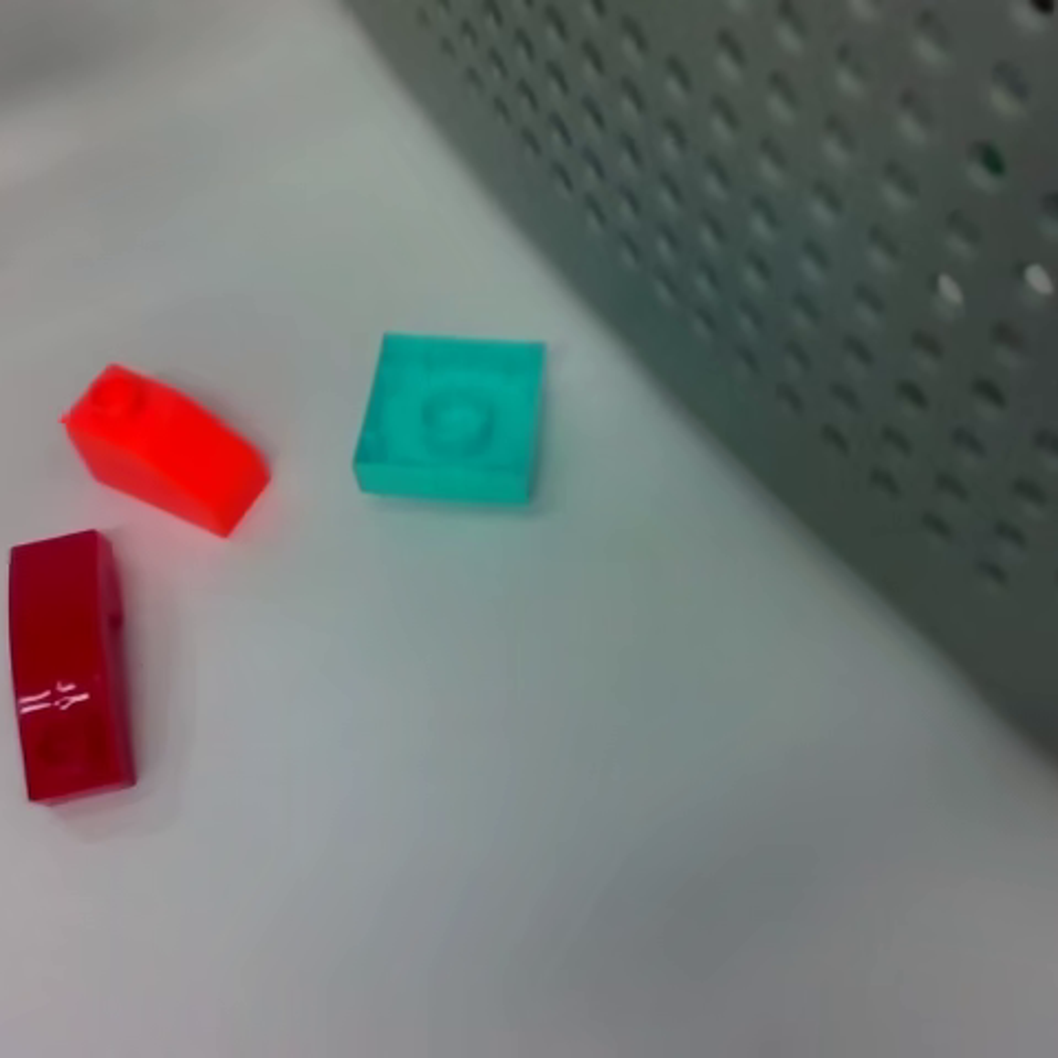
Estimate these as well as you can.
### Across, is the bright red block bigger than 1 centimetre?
Yes

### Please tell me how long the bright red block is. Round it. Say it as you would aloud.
Four centimetres

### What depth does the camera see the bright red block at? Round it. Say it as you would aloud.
Twenty-four centimetres

